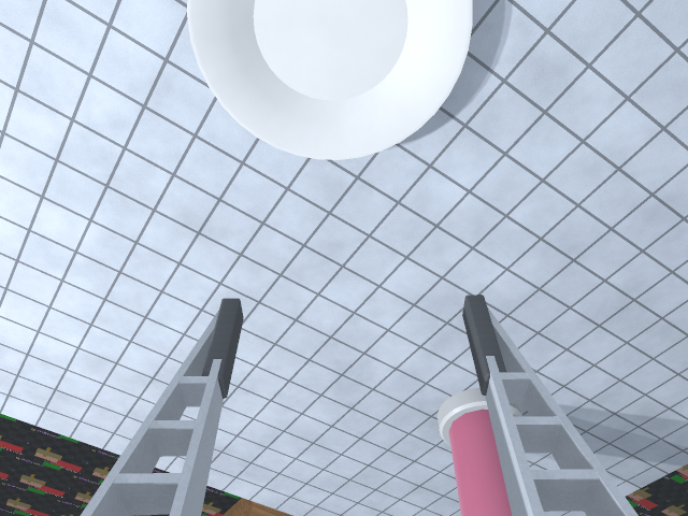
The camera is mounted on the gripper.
Along the camera's viewing axis, the plate at 330,68 is 37 centimeters out.
Along the camera's viewing axis, pixel 289,382 is 57 centimeters out.
Along the camera's viewing axis, pixel 497,52 is 36 centimeters out.
Along the camera's viewing axis, pixel 375,137 is 38 centimeters out.
Along the camera's viewing axis, pixel 98,301 is 51 centimeters out.
Along the camera's viewing axis, pixel 357,296 is 50 centimeters out.
Measured in 3D, the distance from the plate at 330,68 to pixel 375,137 is 6 centimeters.
